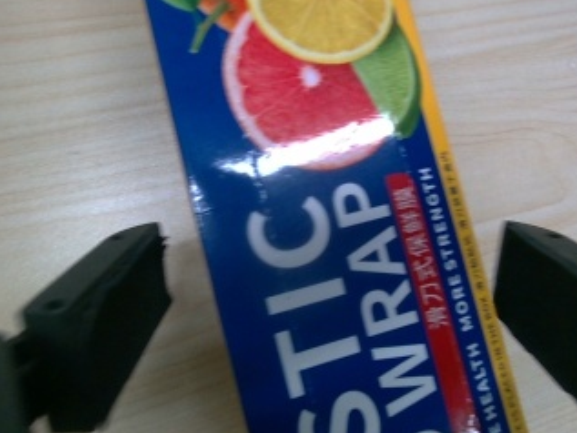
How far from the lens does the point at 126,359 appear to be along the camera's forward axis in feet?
0.240

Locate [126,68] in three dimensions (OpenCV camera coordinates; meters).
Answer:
(-0.049, -0.045, 0.121)

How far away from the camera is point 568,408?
5.38 inches

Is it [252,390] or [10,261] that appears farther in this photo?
[10,261]

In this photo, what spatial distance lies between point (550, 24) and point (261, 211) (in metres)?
0.139

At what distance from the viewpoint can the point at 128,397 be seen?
0.112 meters

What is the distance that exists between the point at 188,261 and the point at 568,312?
9.4 cm

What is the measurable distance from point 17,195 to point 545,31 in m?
0.189

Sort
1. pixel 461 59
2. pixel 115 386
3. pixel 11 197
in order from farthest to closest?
pixel 461 59 → pixel 11 197 → pixel 115 386

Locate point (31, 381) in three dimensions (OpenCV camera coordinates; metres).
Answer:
(-0.037, 0.024, 0.057)

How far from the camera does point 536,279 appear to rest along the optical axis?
3.16 inches

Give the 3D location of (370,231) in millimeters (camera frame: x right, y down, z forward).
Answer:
(20, 4, 97)

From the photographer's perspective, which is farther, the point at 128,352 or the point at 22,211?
the point at 22,211

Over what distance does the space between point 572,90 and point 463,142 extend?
5.2 cm

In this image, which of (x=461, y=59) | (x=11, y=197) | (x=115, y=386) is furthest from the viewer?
(x=461, y=59)

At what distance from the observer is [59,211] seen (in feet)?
0.374

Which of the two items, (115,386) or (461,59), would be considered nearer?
(115,386)

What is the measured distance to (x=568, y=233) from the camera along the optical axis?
0.467 ft

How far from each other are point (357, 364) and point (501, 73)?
0.117 meters

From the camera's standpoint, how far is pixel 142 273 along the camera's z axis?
0.079 metres

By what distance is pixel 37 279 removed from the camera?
0.111 metres

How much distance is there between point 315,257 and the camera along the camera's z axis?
0.094m
